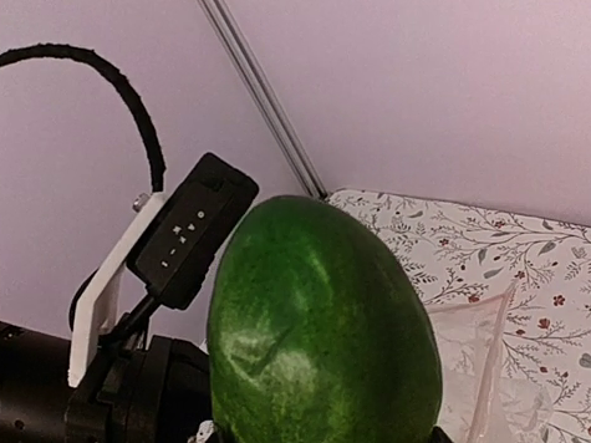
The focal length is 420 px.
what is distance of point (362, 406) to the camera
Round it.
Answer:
3 inches
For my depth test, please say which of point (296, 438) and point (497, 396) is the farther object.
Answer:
point (497, 396)
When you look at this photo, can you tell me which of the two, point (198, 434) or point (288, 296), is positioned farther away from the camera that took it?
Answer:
point (198, 434)
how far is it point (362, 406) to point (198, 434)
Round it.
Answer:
4 inches
